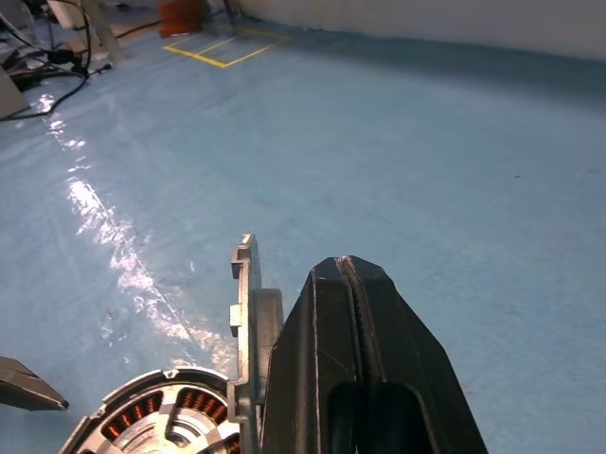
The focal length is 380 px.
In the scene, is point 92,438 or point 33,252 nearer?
point 92,438

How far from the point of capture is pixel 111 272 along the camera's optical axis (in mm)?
322

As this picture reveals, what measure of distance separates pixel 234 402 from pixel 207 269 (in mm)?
224

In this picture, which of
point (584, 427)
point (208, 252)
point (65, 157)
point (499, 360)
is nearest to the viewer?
point (584, 427)

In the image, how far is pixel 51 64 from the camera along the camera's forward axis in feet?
2.677

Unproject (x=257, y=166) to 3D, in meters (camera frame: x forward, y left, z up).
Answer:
(0.399, 0.045, 0.065)

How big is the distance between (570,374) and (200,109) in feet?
1.700

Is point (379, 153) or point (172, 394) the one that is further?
point (379, 153)

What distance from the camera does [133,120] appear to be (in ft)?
1.849

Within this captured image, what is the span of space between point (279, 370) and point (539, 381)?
179 millimetres

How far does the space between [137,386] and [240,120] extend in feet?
1.235

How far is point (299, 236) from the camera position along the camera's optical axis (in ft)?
0.998

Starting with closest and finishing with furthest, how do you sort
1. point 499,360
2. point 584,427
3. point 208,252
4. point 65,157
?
point 584,427 < point 499,360 < point 208,252 < point 65,157

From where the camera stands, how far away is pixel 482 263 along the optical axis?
246mm

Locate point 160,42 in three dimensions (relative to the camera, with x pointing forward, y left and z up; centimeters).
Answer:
(95.2, 35.8, 48.0)

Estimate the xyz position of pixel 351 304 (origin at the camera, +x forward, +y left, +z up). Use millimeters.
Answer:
(74, -10, -15)

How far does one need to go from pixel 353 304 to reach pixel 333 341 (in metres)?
0.011

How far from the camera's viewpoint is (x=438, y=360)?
0.064m

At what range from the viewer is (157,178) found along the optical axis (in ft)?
1.393

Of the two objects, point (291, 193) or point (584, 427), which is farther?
point (291, 193)

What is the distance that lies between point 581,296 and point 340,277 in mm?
206

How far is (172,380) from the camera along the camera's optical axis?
0.182 metres

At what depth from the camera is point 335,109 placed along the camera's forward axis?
458 mm
